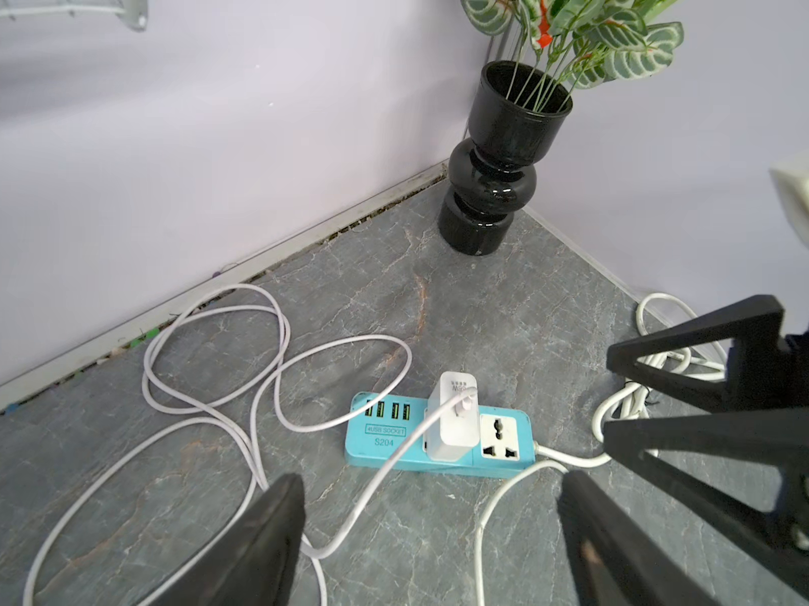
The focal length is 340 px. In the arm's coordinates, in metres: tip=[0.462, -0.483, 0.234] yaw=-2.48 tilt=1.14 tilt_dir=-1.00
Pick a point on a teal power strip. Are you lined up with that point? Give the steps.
Teal power strip: at (379, 430)
Where the gripper would land, going straight down: (371, 547)
Error right in the picture: about -0.003 m
Error up in the picture: about 0.072 m
Picture right, in the arm's axes = (cos(yaw), sin(yaw)) = (cos(-2.48), sin(-2.48)) = (-0.789, -0.614)
Picture up, in the arm's axes = (-sin(yaw), cos(yaw)) = (0.614, -0.789)
Move = error right * picture right + error up * picture up = -0.003 * (-0.789, -0.614) + 0.072 * (0.614, -0.789) = (0.047, -0.055) m
Goal = tip + move = (0.462, -0.483) + (0.047, -0.055) = (0.509, -0.538) m
Length of the move = sqrt(0.047^2 + (-0.055)^2) = 0.072 m
Lined up (within 0.02 m)? 0.072 >= 0.02, so no
